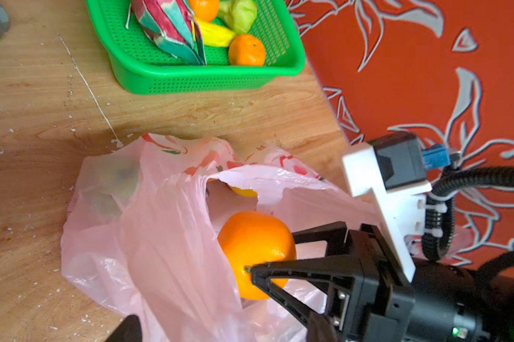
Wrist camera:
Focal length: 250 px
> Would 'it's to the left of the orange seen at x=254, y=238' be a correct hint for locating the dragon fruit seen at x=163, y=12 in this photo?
yes
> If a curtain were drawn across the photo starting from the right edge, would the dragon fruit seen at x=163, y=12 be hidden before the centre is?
no
